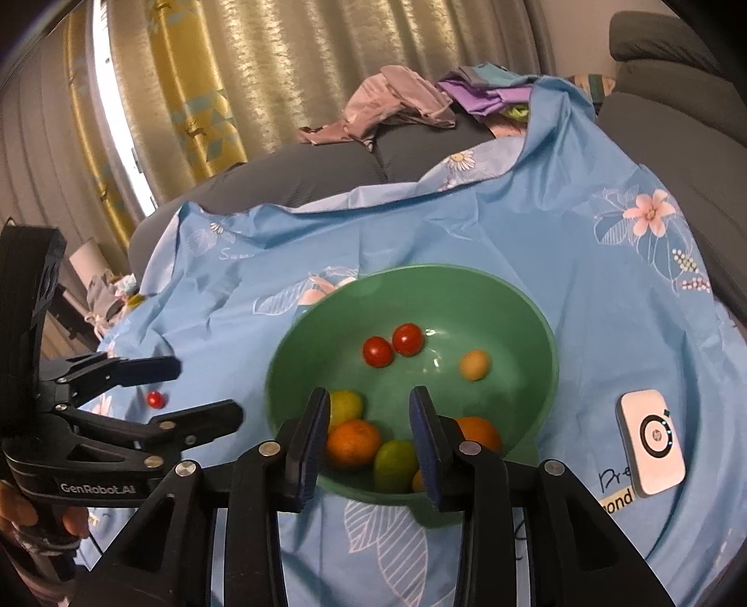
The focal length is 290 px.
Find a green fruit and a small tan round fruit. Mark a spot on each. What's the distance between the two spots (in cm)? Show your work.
Green fruit: at (396, 463), depth ≈ 15.6 cm
Small tan round fruit: at (474, 364), depth ≈ 20.6 cm
Difference in the image plane ≈ 8.1 cm
Depth difference = 20.6 − 15.6 = 5.0 cm
Straight-line distance = √(difference in the image plane² + depth difference²) = √(8.1² + 5.0²) = 9.5 cm
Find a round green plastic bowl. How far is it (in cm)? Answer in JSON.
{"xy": [536, 321], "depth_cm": 15.9}
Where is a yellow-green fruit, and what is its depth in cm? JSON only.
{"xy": [347, 404], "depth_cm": 19.9}
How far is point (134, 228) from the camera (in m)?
0.762
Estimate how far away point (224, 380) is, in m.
0.274
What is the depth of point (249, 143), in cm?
76.5
